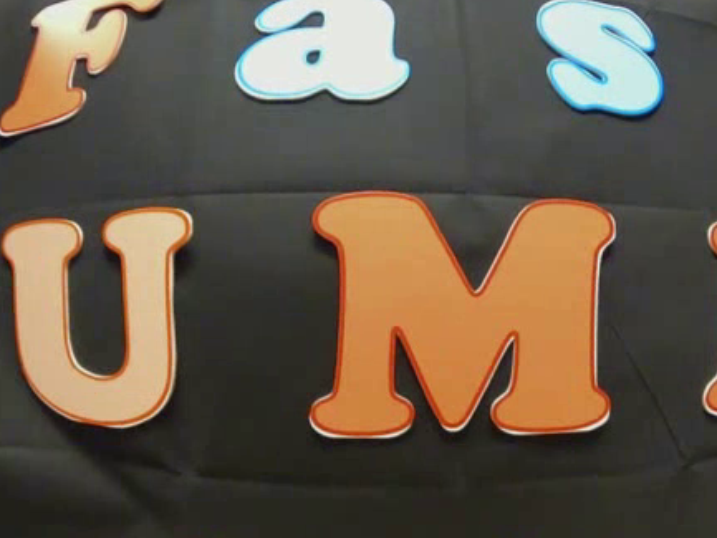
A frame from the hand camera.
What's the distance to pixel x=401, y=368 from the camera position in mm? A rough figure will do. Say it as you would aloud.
Six hundred ten millimetres
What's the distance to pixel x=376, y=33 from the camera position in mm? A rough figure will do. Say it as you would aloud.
Seven hundred millimetres
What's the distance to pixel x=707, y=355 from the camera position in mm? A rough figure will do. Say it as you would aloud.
Six hundred nineteen millimetres
